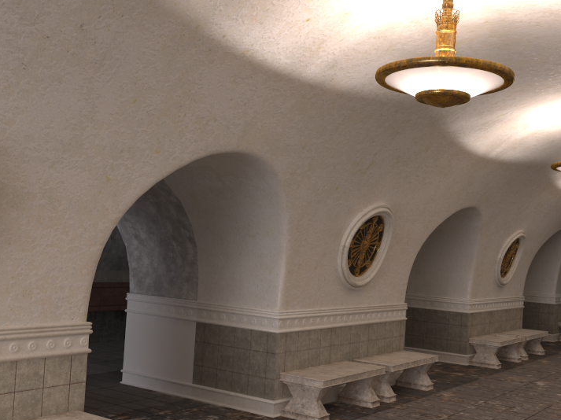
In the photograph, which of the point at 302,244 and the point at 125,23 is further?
the point at 302,244

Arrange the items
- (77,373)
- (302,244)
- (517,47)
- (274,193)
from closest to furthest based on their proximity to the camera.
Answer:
(77,373) < (517,47) < (274,193) < (302,244)

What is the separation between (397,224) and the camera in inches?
389

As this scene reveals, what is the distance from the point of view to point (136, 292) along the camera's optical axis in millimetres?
9536

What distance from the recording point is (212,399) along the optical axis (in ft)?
28.1

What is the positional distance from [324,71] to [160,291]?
419 centimetres

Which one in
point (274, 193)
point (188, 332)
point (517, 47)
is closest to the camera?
point (517, 47)

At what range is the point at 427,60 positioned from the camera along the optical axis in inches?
184

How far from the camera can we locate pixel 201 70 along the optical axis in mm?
5612

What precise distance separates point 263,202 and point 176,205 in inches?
54.4

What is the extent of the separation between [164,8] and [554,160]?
28.5 feet

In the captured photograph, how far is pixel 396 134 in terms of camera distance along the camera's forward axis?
8.19 metres

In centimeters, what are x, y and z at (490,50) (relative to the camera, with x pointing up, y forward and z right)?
(154, 674, 204)

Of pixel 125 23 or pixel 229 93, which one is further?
pixel 229 93

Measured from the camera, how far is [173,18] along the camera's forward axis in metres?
5.01

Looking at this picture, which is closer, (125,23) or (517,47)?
(125,23)

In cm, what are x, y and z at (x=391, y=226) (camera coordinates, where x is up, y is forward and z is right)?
(-23, 962, 154)

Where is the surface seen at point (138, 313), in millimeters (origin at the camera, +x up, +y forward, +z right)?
(-1395, 9444, -1902)

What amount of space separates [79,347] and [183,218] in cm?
314

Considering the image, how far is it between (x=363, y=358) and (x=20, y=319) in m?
5.37

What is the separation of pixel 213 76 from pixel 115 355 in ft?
24.4

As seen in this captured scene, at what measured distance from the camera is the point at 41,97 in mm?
4921

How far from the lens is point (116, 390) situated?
9.05 metres
